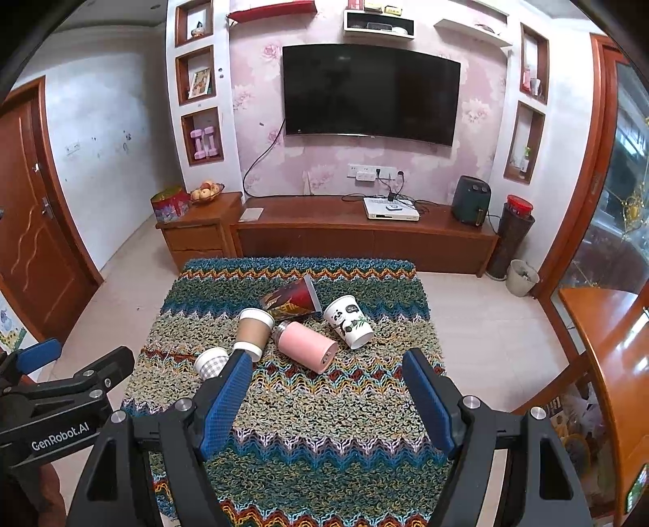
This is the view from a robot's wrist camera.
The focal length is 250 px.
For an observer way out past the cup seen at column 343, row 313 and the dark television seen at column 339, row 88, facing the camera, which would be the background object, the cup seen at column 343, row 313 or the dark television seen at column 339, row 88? the cup
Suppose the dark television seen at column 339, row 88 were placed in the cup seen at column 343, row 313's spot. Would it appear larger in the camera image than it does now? yes
